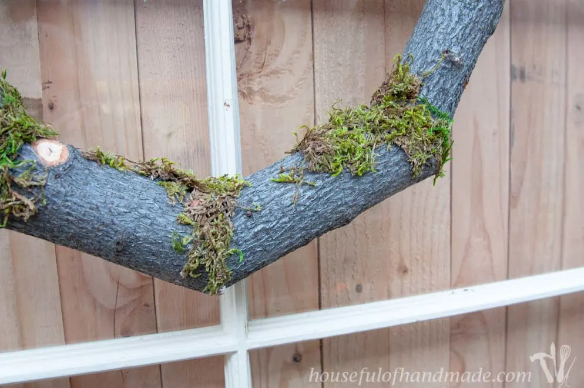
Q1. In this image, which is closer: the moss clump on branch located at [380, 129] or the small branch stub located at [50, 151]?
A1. the small branch stub

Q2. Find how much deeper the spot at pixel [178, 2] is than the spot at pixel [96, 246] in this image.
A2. 12.7 centimeters

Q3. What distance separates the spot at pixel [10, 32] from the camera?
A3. 43.1 centimeters

